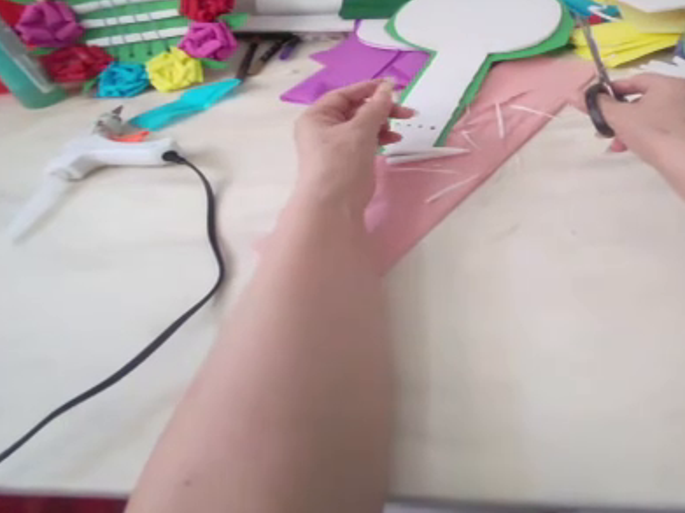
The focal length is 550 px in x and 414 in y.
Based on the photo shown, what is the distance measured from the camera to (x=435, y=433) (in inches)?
11.29

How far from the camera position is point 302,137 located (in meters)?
0.355

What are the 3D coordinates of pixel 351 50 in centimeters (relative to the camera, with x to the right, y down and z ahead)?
(0.4, -30.9, 58.1)

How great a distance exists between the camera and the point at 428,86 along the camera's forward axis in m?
0.479

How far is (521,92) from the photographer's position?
0.453 m

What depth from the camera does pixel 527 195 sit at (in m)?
0.375

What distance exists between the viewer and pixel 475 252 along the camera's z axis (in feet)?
1.149

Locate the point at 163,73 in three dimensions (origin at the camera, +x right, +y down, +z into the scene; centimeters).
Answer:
(-19.8, -26.4, 59.4)

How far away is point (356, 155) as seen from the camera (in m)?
0.335

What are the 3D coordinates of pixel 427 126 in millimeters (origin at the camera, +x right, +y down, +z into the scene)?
(69, -142, 441)

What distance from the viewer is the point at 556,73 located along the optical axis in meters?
0.471

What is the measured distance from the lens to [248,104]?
0.534 meters
